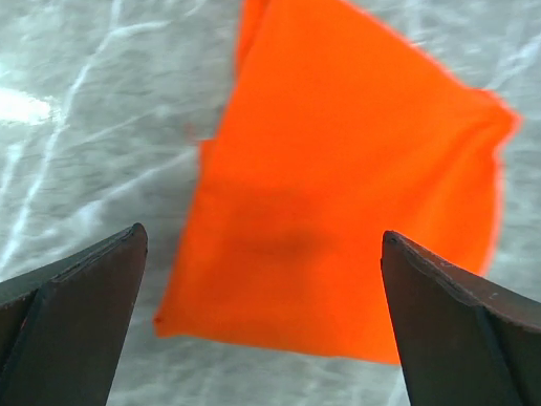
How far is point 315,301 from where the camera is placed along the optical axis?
25.4 cm

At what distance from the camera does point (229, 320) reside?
0.769ft

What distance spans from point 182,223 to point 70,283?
0.132 meters

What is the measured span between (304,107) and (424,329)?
0.164 metres

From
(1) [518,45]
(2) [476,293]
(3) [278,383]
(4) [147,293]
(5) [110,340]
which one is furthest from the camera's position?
(1) [518,45]

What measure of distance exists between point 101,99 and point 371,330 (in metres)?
0.216

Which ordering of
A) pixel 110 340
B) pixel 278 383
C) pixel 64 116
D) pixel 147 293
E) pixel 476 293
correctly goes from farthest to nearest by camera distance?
1. pixel 278 383
2. pixel 147 293
3. pixel 64 116
4. pixel 110 340
5. pixel 476 293

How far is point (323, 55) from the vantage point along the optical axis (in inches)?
9.56

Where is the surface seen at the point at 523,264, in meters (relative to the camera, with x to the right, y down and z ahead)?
(0.235, 0.058, 0.375)

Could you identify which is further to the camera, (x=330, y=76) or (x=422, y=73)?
(x=422, y=73)

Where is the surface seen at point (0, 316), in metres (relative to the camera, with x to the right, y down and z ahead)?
(-0.049, 0.020, 0.075)

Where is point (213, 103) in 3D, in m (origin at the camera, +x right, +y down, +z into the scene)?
(-0.032, -0.056, 0.231)

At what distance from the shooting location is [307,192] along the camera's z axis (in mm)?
246

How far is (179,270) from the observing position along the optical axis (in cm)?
22.4

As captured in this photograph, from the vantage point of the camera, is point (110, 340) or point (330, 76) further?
point (330, 76)

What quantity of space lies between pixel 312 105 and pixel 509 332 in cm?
19.4

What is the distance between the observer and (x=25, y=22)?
7.41 inches

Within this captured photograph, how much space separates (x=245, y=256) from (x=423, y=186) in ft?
0.447

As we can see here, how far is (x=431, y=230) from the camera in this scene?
290 millimetres

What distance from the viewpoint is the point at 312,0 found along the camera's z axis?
9.32 inches

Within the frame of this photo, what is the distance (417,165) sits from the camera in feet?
0.916

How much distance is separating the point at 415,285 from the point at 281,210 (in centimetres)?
13.4

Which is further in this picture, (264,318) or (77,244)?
(264,318)
